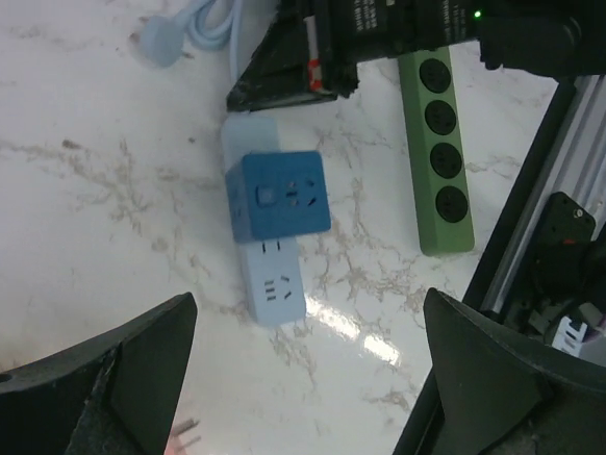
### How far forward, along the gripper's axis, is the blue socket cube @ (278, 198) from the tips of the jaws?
12.3 centimetres

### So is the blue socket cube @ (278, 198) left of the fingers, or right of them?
left

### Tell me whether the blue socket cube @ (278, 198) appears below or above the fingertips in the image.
above

